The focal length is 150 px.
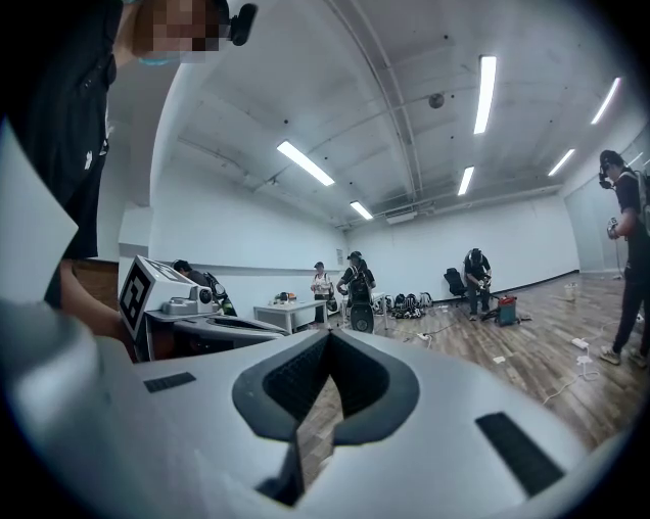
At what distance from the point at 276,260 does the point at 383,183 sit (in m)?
3.328

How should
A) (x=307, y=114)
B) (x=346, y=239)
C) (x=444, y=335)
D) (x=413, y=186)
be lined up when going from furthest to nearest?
(x=346, y=239), (x=413, y=186), (x=444, y=335), (x=307, y=114)

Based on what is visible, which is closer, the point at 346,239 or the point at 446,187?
the point at 446,187

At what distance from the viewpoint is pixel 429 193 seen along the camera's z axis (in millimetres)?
3896

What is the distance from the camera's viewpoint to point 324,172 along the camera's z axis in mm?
2301

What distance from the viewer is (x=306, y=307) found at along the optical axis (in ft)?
8.310

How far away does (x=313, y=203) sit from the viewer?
4130 millimetres

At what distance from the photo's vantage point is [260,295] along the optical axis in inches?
114.02

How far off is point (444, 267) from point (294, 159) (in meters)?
4.883

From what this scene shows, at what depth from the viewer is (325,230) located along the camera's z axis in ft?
16.307

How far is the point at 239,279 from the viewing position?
2601 millimetres

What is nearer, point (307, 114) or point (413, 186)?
point (307, 114)

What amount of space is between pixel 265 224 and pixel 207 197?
1252 millimetres

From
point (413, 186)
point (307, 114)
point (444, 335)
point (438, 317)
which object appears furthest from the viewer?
point (413, 186)

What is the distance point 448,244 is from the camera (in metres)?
3.979

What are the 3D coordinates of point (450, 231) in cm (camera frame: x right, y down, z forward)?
(392.0, -85.3, 395.4)

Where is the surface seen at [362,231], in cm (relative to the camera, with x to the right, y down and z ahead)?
(143.0, -107.6, 571.2)

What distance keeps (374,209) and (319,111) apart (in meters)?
3.703

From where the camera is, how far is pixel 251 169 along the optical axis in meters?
2.577

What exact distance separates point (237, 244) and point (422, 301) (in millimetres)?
5042

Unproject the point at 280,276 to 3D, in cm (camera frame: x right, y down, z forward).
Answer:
(-99.6, 38.1, 336.5)

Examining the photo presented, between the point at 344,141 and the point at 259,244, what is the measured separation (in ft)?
8.514

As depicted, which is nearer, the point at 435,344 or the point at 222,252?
the point at 435,344
